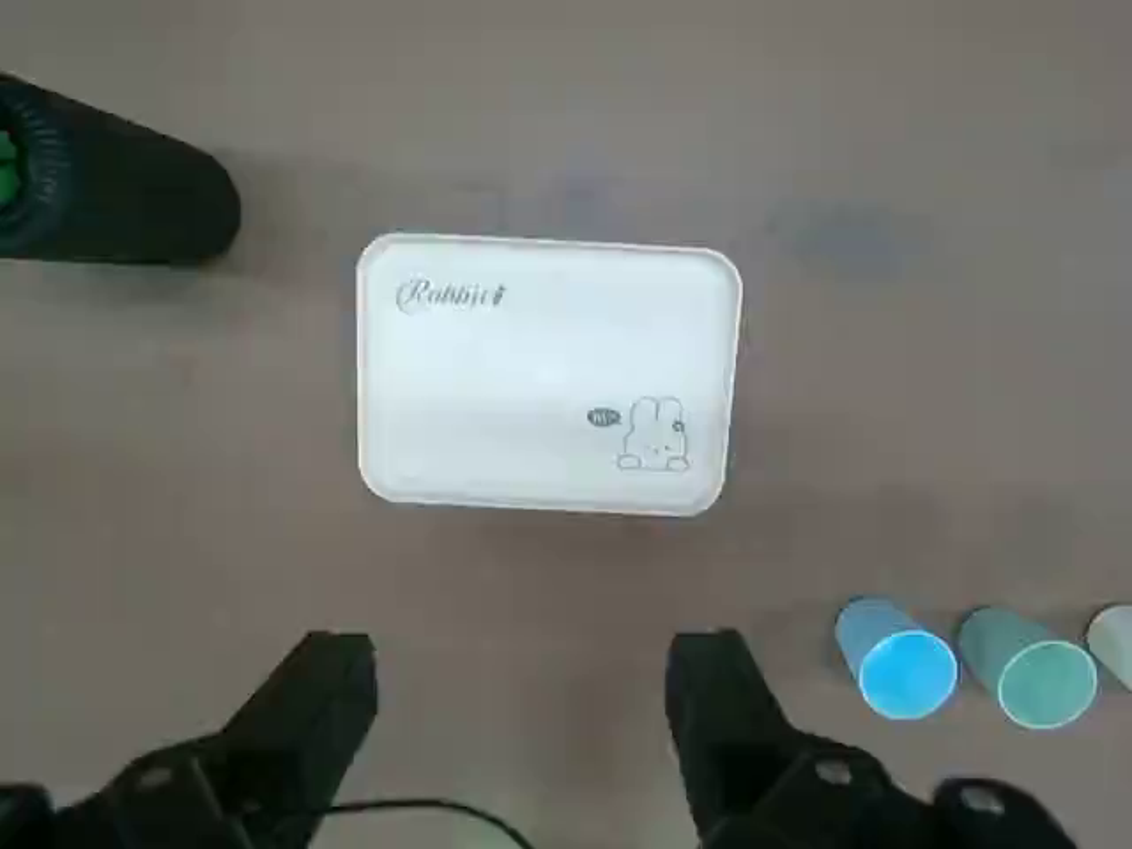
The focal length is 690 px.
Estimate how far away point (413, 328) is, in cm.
55.8
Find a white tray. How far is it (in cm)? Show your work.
Location: (550, 375)
Edge pixels: (356, 365), (734, 384)
Apparent size = √((734 - 356)² + (384 - 365)²) = 378 px
Physical size ≈ 31.2 cm
Depth = focal length · physical size / apparent size = 690 · 31.2 / 378 = 57.0 cm
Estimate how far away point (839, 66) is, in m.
0.52
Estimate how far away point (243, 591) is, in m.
0.61
